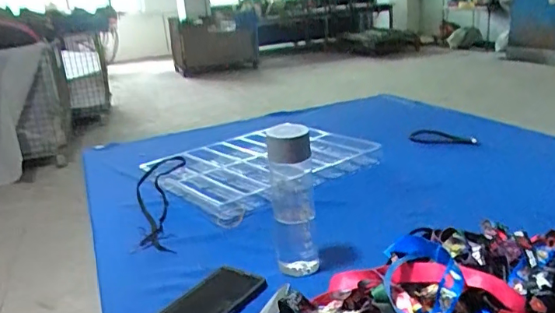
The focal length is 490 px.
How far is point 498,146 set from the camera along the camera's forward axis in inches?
43.18

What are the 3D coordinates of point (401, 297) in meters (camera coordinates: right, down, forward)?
(0.126, 0.142, 0.500)

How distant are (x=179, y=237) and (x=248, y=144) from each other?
1.773ft

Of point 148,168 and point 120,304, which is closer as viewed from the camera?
point 120,304

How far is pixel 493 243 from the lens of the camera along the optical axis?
0.540 metres

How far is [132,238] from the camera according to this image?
2.742 ft

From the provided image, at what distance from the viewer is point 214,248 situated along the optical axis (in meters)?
0.760

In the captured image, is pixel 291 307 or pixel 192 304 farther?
pixel 192 304

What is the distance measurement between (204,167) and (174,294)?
0.470 meters

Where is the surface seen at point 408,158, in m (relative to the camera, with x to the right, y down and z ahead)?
(0.291, 0.004, 1.096)

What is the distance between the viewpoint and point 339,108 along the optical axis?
159.5cm

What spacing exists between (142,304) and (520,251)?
0.467m

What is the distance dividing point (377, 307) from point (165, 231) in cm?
45.6

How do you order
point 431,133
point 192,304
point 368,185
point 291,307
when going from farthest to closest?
point 431,133
point 368,185
point 192,304
point 291,307

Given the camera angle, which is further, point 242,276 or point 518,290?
point 242,276

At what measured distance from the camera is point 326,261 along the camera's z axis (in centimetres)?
70.5

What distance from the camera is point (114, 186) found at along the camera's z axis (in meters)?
1.076

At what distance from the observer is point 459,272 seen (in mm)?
456

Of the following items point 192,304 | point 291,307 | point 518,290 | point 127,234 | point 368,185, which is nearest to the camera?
point 518,290

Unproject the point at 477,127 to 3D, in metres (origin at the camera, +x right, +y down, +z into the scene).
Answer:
(0.491, -0.072, 1.212)

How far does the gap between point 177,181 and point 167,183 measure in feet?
0.068

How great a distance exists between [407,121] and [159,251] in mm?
793

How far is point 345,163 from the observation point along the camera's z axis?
3.337ft
